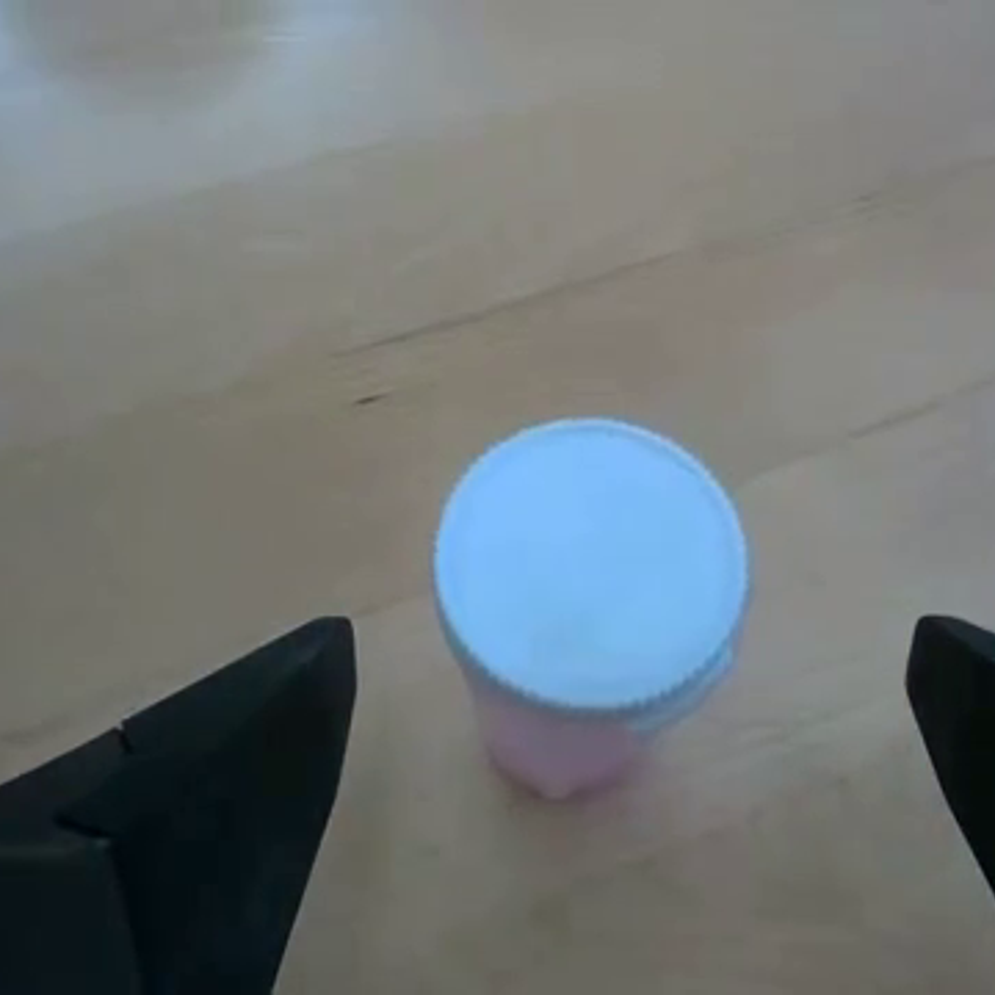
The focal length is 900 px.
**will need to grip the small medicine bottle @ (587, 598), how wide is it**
2.6 cm, roughly.

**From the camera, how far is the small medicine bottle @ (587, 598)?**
Around 7.3 cm.

